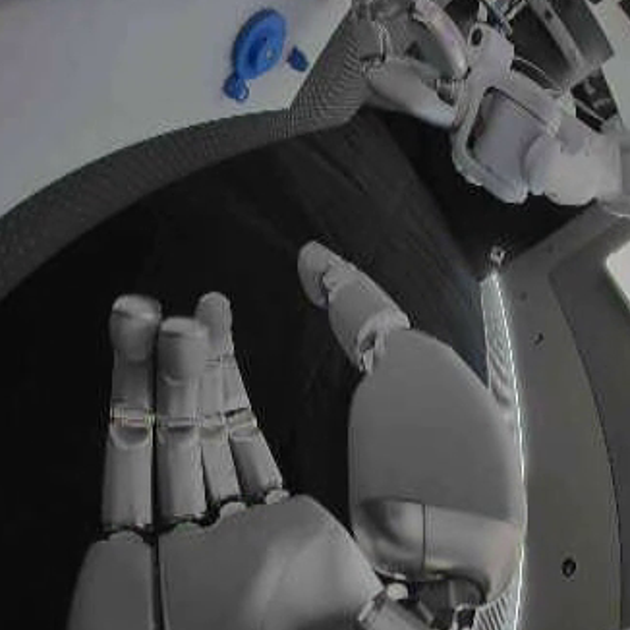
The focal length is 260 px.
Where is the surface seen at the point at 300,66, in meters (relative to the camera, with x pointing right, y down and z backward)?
(-0.011, -0.228, -0.253)

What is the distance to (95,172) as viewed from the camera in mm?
154

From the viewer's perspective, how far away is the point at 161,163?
0.224 m

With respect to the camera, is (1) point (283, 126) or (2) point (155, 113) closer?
(2) point (155, 113)

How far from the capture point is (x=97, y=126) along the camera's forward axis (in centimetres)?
12.2

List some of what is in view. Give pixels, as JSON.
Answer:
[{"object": "board", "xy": [66, 60]}]

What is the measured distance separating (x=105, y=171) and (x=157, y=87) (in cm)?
7.1

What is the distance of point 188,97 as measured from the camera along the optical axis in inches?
7.22

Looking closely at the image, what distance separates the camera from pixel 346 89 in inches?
19.71

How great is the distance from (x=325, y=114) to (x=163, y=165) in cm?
42.7

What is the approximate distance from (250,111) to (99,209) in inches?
7.76

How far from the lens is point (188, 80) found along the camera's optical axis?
16.8 cm

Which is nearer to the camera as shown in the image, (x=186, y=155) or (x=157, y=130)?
(x=157, y=130)

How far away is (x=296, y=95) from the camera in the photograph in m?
0.358

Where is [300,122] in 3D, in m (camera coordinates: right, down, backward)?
(-0.022, -0.300, -0.462)

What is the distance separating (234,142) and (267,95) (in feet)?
0.229

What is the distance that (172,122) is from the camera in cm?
19.0

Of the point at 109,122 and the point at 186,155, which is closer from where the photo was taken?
the point at 109,122
